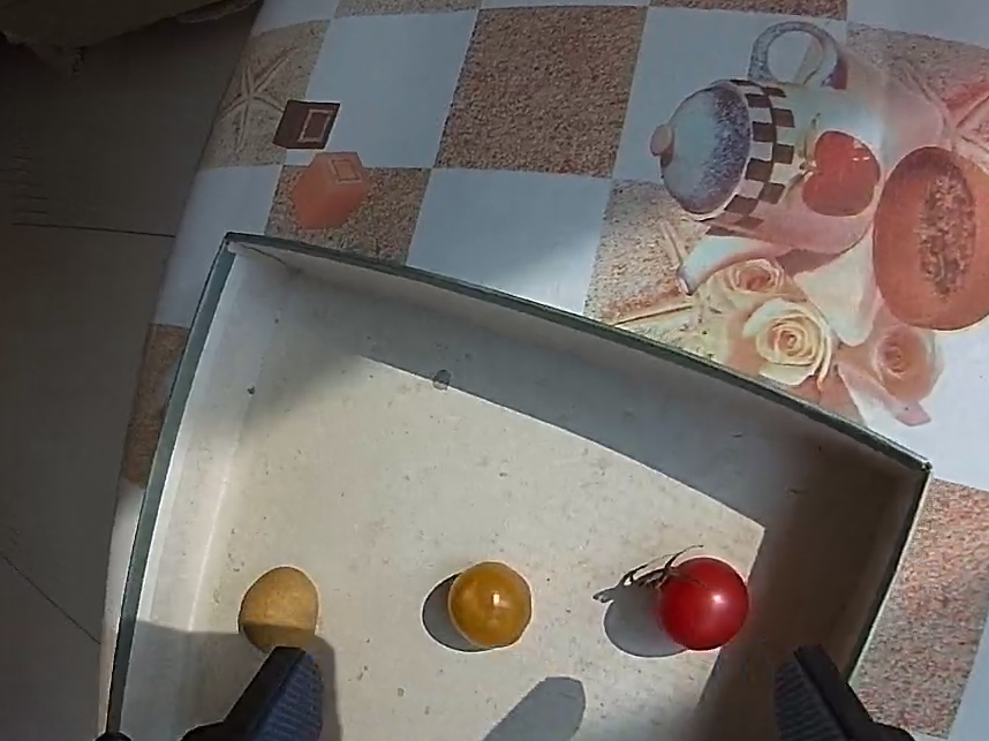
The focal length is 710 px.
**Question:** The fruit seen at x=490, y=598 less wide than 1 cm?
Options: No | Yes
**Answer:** No

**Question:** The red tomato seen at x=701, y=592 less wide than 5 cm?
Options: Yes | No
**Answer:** Yes

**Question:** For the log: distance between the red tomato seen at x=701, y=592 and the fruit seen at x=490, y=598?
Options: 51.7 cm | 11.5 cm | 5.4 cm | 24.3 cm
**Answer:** 5.4 cm

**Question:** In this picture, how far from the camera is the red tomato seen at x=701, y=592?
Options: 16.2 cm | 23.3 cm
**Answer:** 16.2 cm

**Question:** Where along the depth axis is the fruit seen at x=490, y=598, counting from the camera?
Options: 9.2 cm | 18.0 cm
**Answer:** 18.0 cm

